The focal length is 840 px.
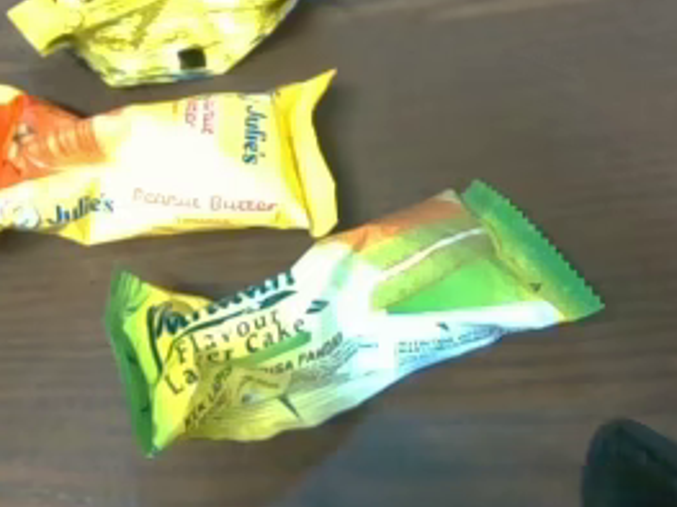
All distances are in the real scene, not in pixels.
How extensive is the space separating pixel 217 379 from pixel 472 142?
119 mm

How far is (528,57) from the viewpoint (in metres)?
0.29

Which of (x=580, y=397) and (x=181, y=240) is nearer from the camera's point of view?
(x=580, y=397)

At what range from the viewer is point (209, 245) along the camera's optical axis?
0.827 ft

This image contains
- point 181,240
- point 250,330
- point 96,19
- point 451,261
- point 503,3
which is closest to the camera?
point 250,330

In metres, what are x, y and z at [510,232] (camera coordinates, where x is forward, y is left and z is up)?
(0.248, -0.046, 0.006)

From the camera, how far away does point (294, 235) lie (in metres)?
0.25

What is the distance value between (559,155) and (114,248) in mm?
139

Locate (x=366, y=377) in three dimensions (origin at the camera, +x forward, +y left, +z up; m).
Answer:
(0.223, -0.006, -0.031)

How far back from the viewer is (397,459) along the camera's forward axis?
0.717 feet

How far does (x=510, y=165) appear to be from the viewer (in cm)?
26.8

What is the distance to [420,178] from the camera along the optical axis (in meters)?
0.27

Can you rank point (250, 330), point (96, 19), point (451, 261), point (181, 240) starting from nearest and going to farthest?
point (250, 330), point (451, 261), point (181, 240), point (96, 19)

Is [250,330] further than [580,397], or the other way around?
[580,397]

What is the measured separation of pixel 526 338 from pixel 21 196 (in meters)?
0.15

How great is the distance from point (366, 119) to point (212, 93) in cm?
5.2

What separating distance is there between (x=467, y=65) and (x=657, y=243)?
8.4 cm

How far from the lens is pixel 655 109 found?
279mm

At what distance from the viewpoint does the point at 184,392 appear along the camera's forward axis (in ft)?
0.63

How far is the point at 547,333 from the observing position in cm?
23.8

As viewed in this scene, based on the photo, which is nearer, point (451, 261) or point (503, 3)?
point (451, 261)

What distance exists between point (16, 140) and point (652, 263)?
18.7cm

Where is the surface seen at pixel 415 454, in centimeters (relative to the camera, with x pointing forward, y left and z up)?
(22.0, -1.8, -4.9)
